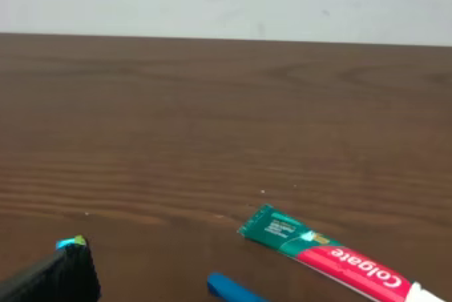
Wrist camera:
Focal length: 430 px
how far forward along the tool axis is the Colgate toothpaste tube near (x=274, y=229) relative to the finger tips
Answer in millimeters.
169 mm
In which lateral direction, left or right, does the Colgate toothpaste tube sit relative to the gripper?
left
